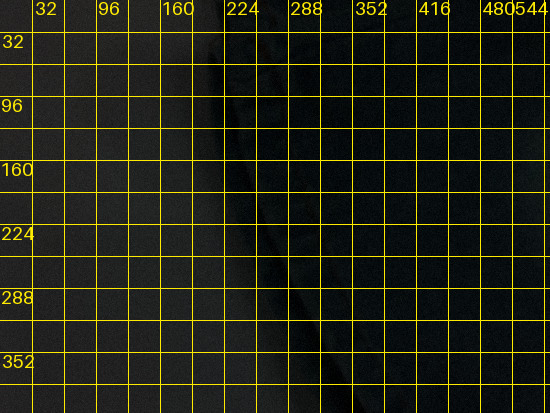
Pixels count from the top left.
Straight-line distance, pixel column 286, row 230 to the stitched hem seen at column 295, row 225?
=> About 0.4 centimeters apart.
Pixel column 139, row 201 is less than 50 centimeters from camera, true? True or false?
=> true
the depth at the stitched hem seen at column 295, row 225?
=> It's about 21.2 centimeters away.
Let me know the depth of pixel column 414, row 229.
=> About 21.6 centimeters.
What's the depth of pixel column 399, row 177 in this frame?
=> Its depth is about 22.0 centimeters.
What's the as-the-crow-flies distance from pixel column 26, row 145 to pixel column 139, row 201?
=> Close to 4.1 centimeters.
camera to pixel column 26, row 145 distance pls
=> It's 20.8 centimeters away.
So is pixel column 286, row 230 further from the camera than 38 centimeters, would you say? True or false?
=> false
